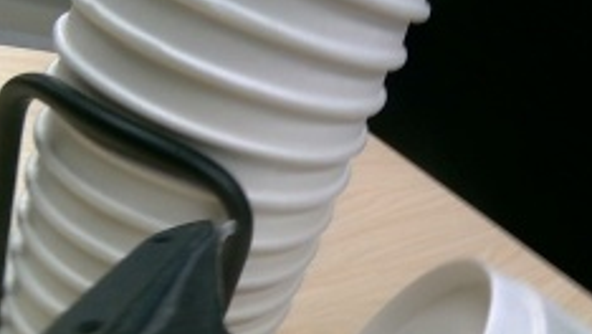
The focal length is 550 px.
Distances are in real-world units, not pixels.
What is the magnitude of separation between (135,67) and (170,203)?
0.100 feet

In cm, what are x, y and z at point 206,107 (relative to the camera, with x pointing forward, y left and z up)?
(12.6, 1.9, 1.3)

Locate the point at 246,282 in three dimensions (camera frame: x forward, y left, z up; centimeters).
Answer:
(15.1, 1.3, -3.2)

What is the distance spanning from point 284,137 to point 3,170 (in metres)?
0.074

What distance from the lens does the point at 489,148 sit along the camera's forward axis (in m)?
1.231

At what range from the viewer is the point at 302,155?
13.6cm

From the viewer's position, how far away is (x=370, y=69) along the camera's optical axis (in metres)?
0.136

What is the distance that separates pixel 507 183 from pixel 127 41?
47.18 inches

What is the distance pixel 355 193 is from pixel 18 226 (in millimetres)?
336

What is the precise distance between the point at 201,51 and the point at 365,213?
33.8 cm

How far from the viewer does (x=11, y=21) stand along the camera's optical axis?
158.4cm

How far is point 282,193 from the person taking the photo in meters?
0.142

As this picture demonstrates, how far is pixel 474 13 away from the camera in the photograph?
1.249m

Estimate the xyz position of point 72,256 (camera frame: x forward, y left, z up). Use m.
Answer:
(0.147, 0.056, -0.023)

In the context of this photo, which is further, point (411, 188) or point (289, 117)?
point (411, 188)

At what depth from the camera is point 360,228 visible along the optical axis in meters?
0.419

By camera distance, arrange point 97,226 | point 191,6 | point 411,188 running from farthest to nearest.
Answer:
point 411,188, point 97,226, point 191,6

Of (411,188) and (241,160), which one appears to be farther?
(411,188)

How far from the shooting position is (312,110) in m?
0.130

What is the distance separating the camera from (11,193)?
0.156 metres

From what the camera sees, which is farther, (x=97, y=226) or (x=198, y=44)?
(x=97, y=226)

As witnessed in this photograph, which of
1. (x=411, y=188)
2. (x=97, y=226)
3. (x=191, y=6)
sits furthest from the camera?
(x=411, y=188)

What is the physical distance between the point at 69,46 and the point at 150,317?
0.087 metres
